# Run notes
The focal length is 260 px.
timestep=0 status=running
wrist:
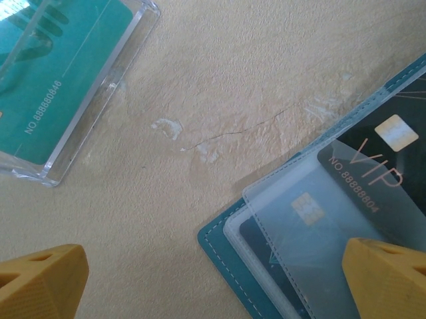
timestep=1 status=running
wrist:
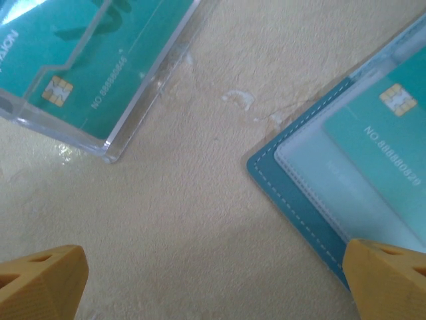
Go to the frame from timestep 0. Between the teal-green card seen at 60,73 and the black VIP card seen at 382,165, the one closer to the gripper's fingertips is the black VIP card.
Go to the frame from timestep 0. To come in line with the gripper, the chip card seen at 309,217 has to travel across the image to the left.
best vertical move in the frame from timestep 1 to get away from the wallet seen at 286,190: down
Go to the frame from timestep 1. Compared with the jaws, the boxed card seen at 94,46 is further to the left in the image.
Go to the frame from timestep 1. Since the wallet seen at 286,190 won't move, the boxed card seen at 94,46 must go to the right in the image to meet it.
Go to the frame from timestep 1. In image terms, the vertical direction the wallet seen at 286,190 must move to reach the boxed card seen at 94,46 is up.
